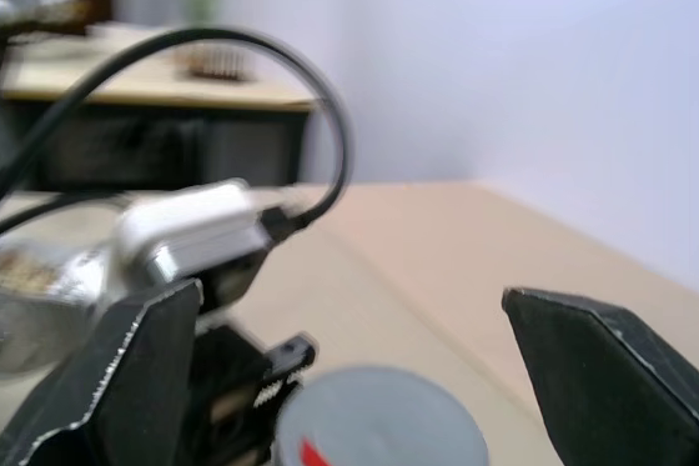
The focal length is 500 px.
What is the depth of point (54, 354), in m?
0.244
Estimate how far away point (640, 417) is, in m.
0.066
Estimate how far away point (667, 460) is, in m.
0.062
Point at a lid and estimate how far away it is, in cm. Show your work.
Position in the image: (380, 430)
Opposite edges: (275, 440), (488, 456)
Size in the image = √((488 − 275)² + (456 − 440)²) = 214 px
Real size ≈ 5.6 cm
Depth = focal length × real size ÷ size in the image = 500 × 5.6 ÷ 214 = 13.1 cm
